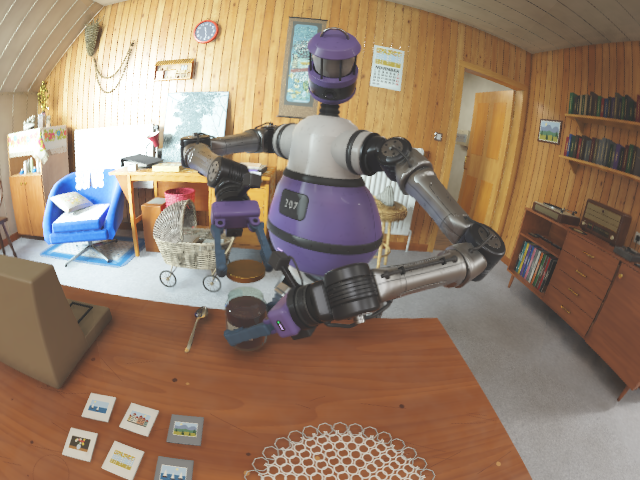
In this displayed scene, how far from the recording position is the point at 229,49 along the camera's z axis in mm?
2234

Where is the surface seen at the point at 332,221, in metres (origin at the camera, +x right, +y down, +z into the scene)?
(0.035, -0.052, 0.833)

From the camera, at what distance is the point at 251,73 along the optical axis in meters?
2.343

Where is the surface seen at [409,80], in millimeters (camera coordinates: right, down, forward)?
(855, -1524, 2445)

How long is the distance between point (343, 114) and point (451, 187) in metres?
2.728

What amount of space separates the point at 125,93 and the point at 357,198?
2860mm

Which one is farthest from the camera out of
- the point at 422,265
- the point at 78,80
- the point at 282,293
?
the point at 78,80

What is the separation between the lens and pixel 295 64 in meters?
2.336

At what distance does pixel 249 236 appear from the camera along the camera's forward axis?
89.23 inches

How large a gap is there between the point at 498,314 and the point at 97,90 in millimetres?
4360

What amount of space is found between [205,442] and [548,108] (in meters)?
3.612

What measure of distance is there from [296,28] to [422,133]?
1.571 metres

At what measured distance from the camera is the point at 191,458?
285 mm

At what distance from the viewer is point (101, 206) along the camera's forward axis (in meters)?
2.156

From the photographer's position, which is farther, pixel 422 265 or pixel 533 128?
pixel 533 128

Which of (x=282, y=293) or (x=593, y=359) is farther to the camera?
(x=593, y=359)

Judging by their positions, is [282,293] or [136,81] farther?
[136,81]

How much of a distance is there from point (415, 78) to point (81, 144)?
352.4cm

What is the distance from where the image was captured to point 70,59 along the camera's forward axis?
1992 millimetres

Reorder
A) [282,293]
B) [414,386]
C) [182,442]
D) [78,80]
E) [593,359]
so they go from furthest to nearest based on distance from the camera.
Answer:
[78,80]
[593,359]
[282,293]
[414,386]
[182,442]

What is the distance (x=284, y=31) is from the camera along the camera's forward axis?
221.0 cm

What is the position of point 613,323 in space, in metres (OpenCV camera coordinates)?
(1.899, 0.540, 1.171)

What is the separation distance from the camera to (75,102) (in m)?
2.199
